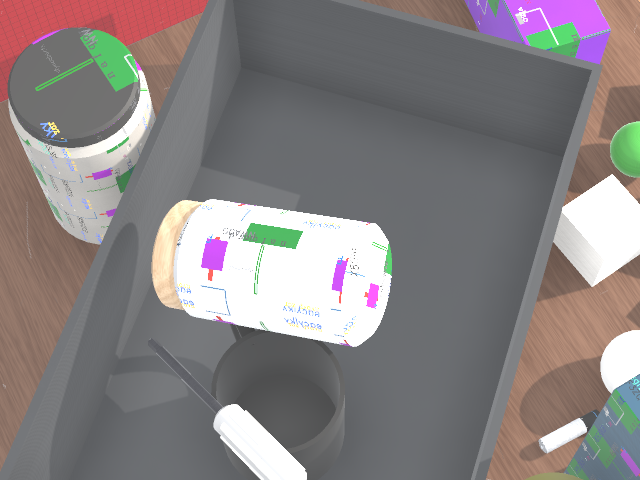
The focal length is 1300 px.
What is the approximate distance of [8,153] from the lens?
954 millimetres

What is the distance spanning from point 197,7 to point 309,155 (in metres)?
0.543

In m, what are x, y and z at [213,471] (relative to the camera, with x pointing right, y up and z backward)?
(-0.069, -0.151, -0.849)

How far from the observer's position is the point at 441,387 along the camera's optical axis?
34.30 inches

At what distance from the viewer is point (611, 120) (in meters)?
0.959

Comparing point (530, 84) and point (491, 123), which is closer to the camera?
point (530, 84)

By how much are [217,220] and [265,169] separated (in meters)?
0.177

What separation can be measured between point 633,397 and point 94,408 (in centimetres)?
36.8

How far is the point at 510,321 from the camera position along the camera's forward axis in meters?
0.890

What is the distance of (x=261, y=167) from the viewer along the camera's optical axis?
37.13 inches

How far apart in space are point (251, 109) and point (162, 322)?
0.178m

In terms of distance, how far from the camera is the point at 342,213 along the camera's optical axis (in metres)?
0.927

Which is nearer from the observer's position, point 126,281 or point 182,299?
point 182,299

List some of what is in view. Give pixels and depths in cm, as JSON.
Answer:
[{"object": "jar", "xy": [80, 123], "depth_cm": 78.8}]

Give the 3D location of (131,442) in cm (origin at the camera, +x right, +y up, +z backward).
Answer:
(-12.4, -13.3, -85.8)

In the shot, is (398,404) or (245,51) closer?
(398,404)

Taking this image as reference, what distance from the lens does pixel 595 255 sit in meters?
0.870

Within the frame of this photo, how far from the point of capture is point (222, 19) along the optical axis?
0.889 meters
